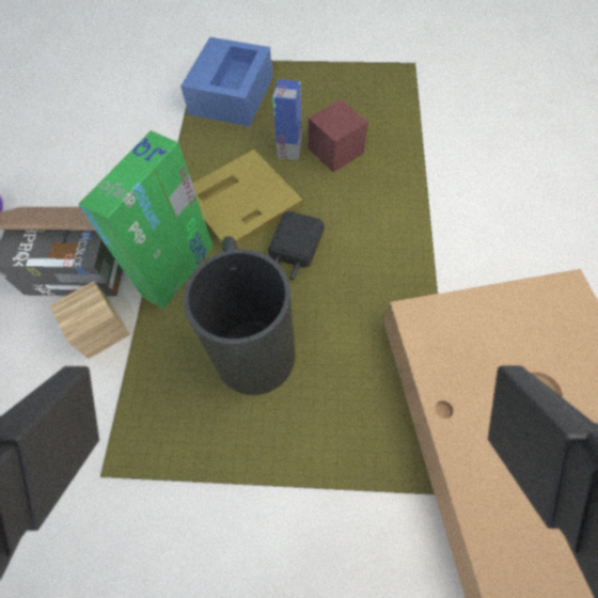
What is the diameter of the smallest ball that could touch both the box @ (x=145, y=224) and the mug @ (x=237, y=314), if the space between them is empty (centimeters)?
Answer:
approx. 4 cm
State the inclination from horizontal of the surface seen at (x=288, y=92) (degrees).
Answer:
approx. 1°
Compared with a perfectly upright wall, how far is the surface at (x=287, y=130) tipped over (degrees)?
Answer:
approx. 0°
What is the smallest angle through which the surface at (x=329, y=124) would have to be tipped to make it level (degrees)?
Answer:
approx. 0°
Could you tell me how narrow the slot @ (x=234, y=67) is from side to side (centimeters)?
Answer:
approx. 3 cm
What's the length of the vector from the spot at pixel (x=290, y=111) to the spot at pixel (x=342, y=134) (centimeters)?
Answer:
approx. 5 cm
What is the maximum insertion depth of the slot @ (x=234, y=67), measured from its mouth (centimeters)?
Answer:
approx. 2 cm
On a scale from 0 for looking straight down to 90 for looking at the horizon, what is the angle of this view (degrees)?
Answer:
approx. 27°
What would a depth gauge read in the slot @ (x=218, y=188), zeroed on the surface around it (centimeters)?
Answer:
approx. 1 cm
